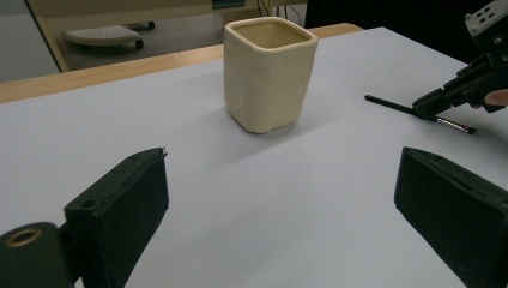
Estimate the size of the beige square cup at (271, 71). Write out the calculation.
Physical span ≈ 13.1 cm
Edges: (271, 17), (271, 130)
Span in the image = 130 - 17 = 113 px
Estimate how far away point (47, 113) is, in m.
0.31
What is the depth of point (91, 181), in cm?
24.8
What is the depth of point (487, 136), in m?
0.35
